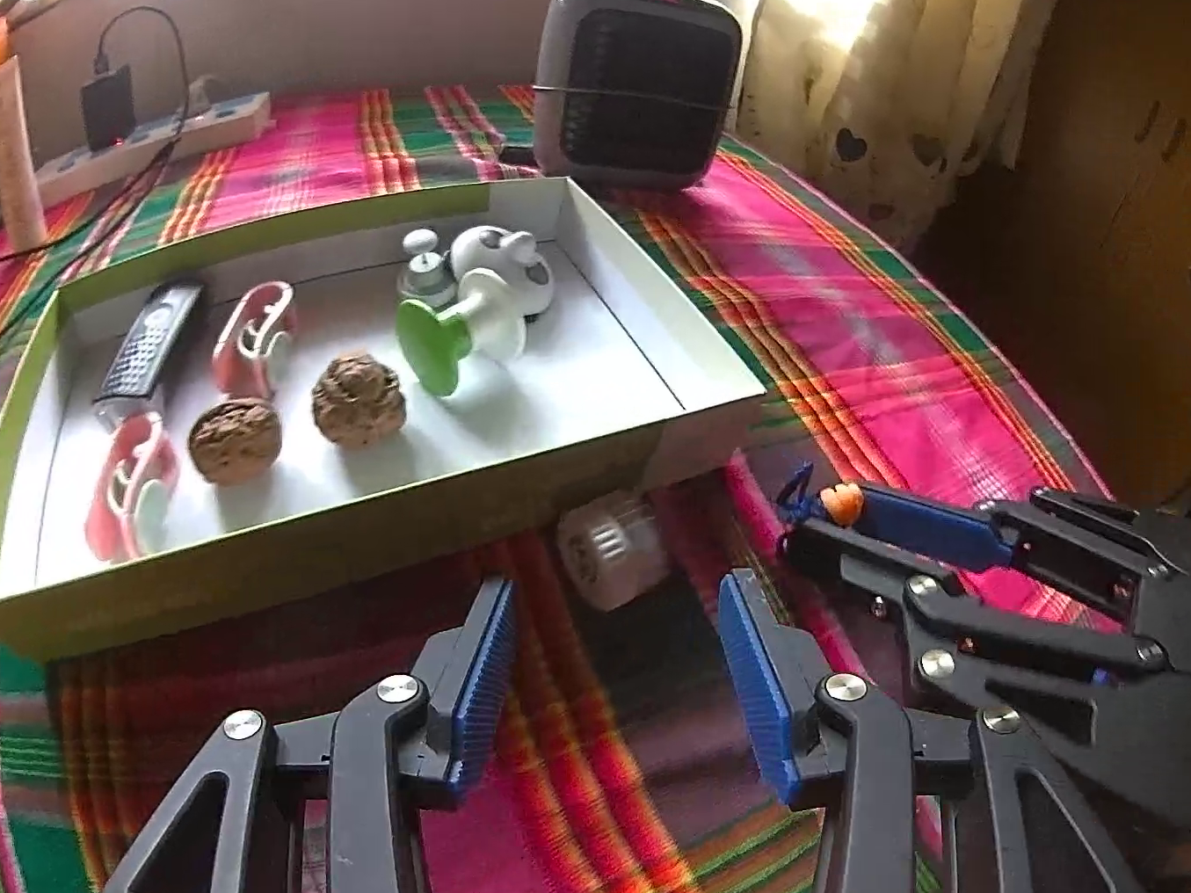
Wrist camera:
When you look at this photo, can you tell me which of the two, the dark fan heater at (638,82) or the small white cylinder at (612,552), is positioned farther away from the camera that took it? the dark fan heater
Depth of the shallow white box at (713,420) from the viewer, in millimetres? ~149 mm
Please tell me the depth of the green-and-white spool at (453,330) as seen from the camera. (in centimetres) ~15.8 cm
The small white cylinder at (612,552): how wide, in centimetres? ~2.5 cm
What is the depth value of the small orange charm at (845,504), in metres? ~0.152 m
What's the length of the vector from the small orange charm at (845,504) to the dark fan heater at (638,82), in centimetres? ~24.9 cm
